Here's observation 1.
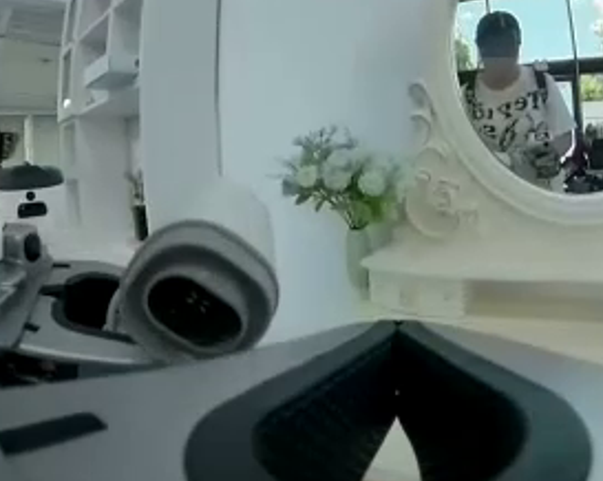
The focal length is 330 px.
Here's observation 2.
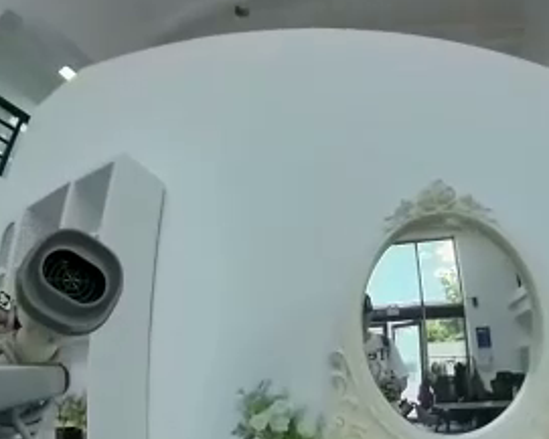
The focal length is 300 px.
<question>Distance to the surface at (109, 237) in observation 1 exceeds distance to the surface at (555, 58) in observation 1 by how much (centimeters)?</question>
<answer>98 centimetres.</answer>
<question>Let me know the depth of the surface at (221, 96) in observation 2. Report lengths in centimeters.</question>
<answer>144 centimetres.</answer>
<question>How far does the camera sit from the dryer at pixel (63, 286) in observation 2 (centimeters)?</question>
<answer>17 centimetres.</answer>
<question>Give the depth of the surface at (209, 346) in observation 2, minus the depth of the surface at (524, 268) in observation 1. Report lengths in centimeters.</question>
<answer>44 centimetres.</answer>
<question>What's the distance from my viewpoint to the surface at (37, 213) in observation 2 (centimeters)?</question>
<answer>133 centimetres.</answer>
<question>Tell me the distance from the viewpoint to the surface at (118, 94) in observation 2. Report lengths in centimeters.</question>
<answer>196 centimetres.</answer>
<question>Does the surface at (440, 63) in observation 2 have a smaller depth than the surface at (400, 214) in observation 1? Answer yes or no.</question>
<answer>No.</answer>
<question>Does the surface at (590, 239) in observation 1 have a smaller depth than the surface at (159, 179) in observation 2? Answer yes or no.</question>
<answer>Yes.</answer>
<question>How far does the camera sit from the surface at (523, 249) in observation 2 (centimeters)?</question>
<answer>67 centimetres.</answer>
